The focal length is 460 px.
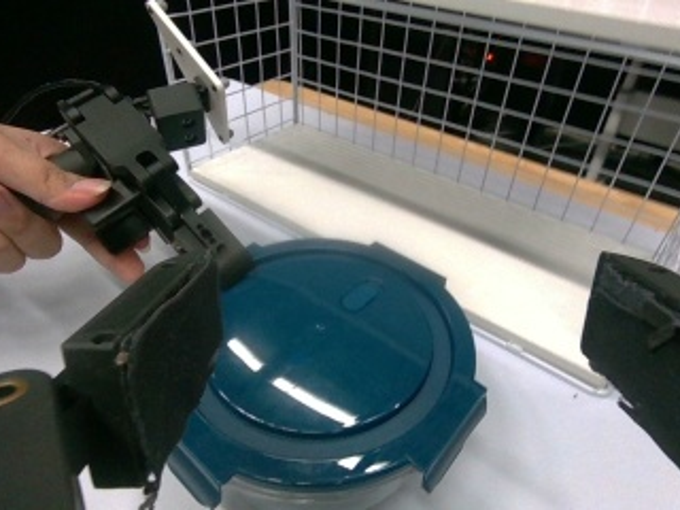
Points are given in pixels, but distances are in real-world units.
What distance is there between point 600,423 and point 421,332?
0.438 ft

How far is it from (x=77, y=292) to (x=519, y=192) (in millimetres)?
397

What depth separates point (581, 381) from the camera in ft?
0.914

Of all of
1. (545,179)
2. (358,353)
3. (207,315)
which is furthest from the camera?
(545,179)

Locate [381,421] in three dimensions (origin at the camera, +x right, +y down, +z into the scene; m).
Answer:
(0.017, 0.066, 0.183)

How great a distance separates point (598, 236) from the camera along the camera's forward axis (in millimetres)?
380

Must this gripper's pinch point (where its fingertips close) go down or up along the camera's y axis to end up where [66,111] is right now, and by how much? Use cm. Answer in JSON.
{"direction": "up", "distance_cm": 8.0}

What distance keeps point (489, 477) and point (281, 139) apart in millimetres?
392

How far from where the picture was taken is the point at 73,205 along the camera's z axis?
0.773 ft

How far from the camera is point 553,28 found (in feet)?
0.706

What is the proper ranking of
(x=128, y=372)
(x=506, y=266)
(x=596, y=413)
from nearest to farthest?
(x=128, y=372)
(x=596, y=413)
(x=506, y=266)

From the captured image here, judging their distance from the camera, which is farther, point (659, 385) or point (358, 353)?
point (358, 353)

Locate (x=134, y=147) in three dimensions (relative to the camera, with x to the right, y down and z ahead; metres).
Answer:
(-0.101, -0.053, 0.231)

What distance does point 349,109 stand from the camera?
612 mm

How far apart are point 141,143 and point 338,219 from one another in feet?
0.618

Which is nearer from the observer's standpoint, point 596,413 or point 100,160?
point 100,160

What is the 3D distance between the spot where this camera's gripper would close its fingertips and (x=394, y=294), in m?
0.129

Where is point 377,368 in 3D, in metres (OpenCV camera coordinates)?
(0.016, 0.050, 0.202)

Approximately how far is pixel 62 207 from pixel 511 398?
0.268 metres

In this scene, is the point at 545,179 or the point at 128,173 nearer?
the point at 128,173

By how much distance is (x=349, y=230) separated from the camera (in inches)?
14.91

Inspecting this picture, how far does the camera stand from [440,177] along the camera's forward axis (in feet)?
1.482

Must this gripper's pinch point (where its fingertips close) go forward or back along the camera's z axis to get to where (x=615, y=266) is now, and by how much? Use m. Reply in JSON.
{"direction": "back", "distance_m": 0.027}

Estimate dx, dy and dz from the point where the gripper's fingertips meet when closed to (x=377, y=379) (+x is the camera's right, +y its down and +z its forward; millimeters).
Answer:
(3, 47, 85)

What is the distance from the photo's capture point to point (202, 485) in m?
0.170

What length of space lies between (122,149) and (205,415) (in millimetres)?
135

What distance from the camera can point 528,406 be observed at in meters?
0.269
